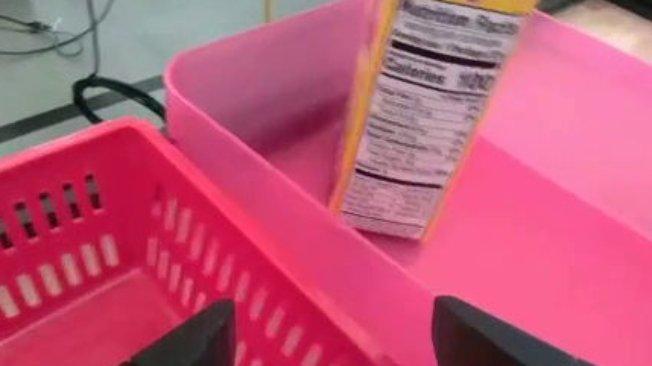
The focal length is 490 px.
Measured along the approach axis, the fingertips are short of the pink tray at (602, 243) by 123 millimetres.
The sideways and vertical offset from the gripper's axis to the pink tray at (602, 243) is 142 millimetres right and 32 millimetres down.
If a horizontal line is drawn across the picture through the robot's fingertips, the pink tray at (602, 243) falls above it.
